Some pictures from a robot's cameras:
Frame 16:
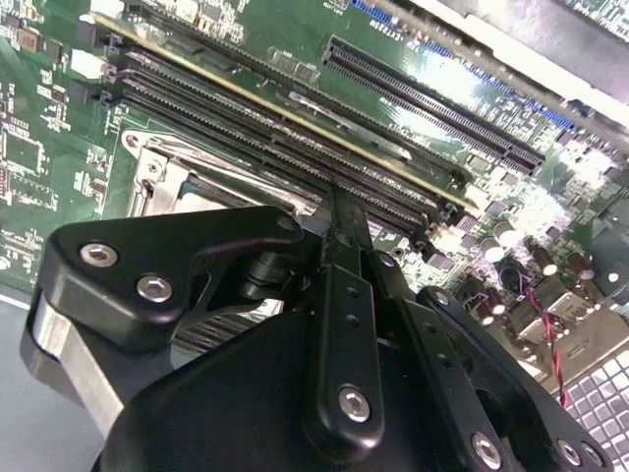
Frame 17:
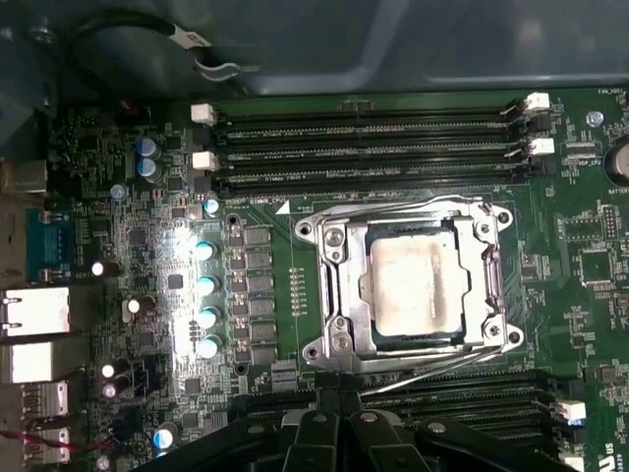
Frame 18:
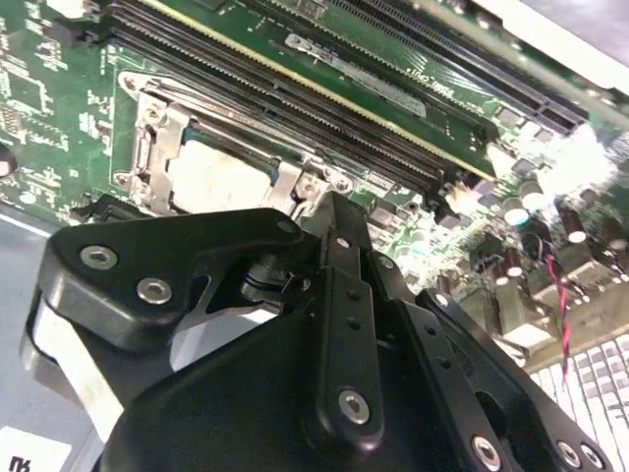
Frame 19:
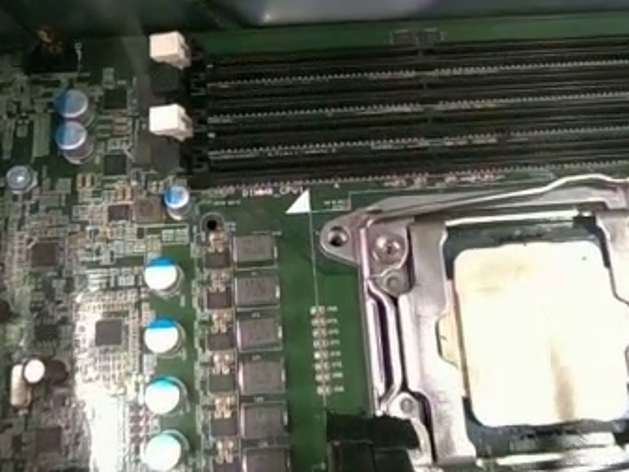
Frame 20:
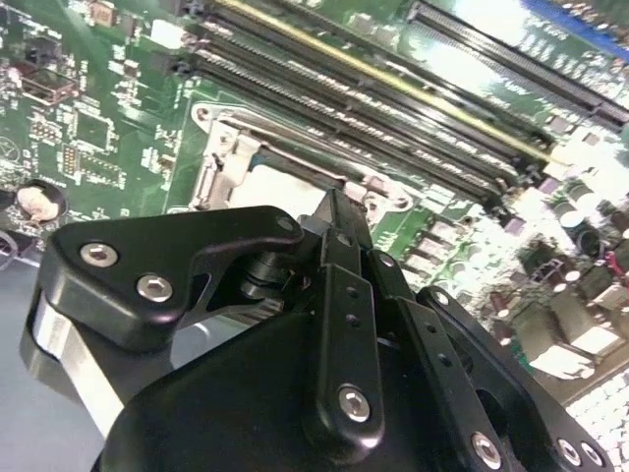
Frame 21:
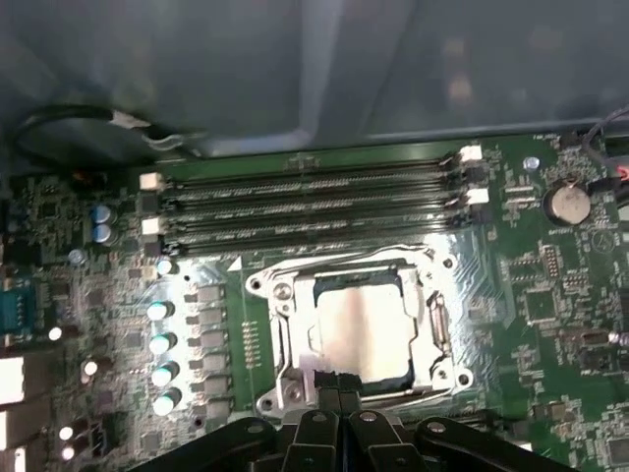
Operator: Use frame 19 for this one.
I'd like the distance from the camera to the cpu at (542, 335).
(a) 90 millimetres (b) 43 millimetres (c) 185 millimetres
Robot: c
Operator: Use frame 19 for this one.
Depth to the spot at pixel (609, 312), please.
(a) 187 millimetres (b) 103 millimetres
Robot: a
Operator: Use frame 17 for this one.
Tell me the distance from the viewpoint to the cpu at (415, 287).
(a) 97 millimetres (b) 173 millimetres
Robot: b
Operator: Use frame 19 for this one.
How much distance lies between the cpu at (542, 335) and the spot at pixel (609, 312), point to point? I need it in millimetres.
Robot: 19 millimetres
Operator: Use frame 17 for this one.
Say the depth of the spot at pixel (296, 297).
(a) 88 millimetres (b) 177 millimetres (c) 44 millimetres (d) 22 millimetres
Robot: b
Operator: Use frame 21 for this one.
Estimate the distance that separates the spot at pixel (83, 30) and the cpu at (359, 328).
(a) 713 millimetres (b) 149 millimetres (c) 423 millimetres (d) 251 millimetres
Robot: b
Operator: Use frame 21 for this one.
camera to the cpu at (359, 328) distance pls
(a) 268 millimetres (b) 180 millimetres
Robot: b
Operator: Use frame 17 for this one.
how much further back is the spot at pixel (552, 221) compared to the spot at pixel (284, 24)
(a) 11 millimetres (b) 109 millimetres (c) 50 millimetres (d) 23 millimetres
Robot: c
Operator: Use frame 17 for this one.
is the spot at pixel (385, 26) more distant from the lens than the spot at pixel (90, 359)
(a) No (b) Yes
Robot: a
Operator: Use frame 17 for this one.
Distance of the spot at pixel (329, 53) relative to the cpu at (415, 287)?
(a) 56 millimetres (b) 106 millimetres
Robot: b
